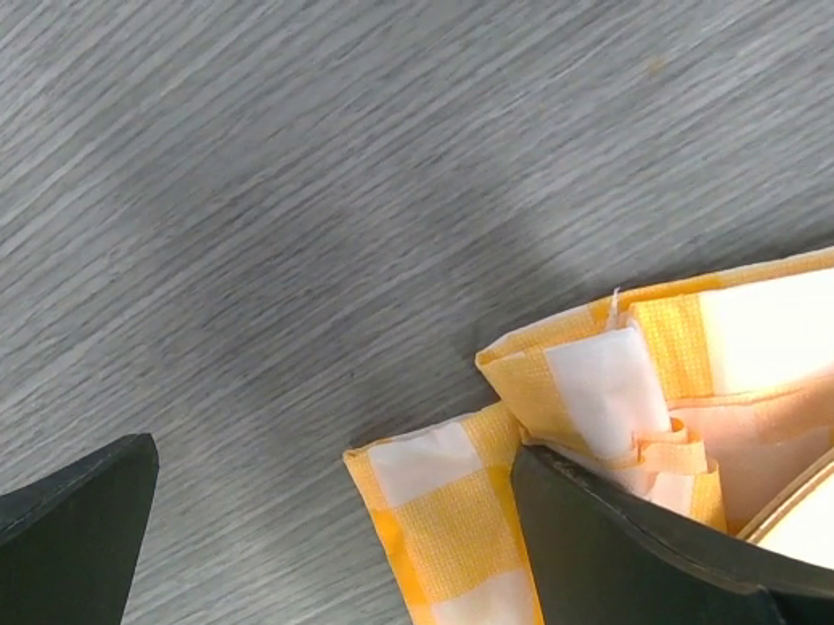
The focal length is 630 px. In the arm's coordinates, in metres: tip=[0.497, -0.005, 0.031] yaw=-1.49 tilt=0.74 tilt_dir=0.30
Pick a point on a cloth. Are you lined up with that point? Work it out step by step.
Cloth: at (699, 392)
Going straight down, the gripper lands at: (341, 447)
Offset right in the image ≈ 0.079 m
Offset up in the image ≈ 0.020 m
Image right, in the arm's axes = (cos(yaw), sin(yaw)) = (cos(-1.49), sin(-1.49)) = (0.081, -0.997)
Image up, in the arm's axes = (-sin(yaw), cos(yaw)) = (0.997, 0.081)
Move = offset right × image right + offset up × image up = 0.079 × (0.081, -0.997) + 0.020 × (0.997, 0.081) = (0.026, -0.077) m
Goal = tip + move = (0.497, -0.005) + (0.026, -0.077) = (0.523, -0.082) m
Distance to move = √(0.026² + (-0.077)²) = 0.081 m
Lined up (within 0.02 m)? 0.081 ≥ 0.02, so no
